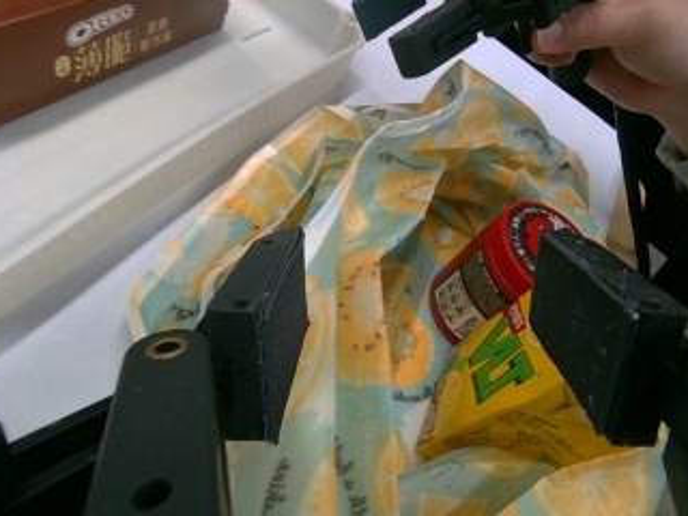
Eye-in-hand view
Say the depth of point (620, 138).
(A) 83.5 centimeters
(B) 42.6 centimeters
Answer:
(B) 42.6 centimeters
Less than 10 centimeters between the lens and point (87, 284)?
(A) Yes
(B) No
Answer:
(B) No
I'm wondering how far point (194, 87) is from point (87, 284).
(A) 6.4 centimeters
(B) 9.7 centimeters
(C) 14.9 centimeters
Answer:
(C) 14.9 centimeters
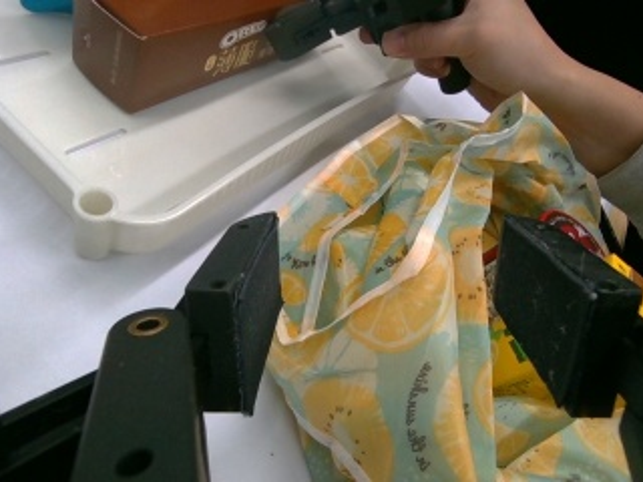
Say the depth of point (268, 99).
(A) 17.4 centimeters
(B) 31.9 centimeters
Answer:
(B) 31.9 centimeters
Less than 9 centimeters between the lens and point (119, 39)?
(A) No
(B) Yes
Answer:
(A) No
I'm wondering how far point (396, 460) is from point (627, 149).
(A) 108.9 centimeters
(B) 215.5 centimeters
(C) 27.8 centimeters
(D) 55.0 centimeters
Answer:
(C) 27.8 centimeters
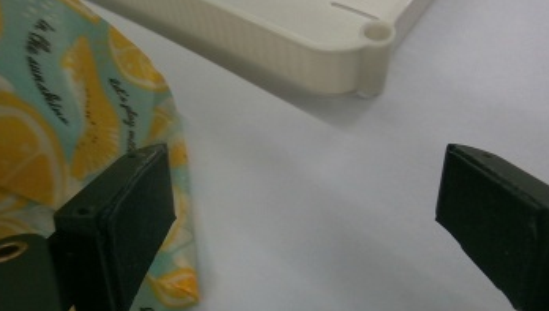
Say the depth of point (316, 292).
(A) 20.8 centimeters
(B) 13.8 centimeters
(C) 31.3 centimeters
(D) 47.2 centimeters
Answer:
(B) 13.8 centimeters
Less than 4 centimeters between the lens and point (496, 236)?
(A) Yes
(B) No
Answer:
(B) No
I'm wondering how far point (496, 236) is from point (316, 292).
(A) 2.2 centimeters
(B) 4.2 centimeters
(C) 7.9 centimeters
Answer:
(C) 7.9 centimeters
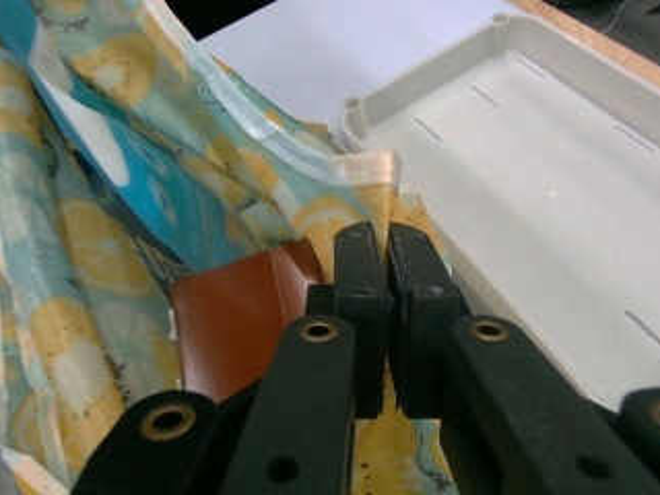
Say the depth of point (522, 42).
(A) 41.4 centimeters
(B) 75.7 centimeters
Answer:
(A) 41.4 centimeters
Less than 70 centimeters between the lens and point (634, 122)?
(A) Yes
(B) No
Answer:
(A) Yes
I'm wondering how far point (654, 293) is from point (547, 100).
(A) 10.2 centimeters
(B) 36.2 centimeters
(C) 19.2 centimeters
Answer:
(C) 19.2 centimeters
